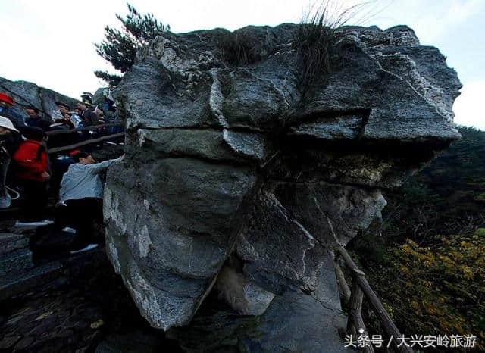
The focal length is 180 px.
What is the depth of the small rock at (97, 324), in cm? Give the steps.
Endpoints: (90, 327), (103, 321)
Physical span ≈ 18.4 cm
Span in pixels = √((103 − 90)² + (327 − 321)²) = 14 px
Depth = focal length × physical span / span in pixels = 180 × 18.4 / 14 = 236.6 cm
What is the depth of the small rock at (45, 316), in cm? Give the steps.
Endpoints: (34, 320), (53, 312)
Physical span ≈ 25.9 cm
Span in pixels = √((53 − 34)² + (320 − 312)²) = 21 px
Depth = focal length × physical span / span in pixels = 180 × 25.9 / 21 = 222.0 cm
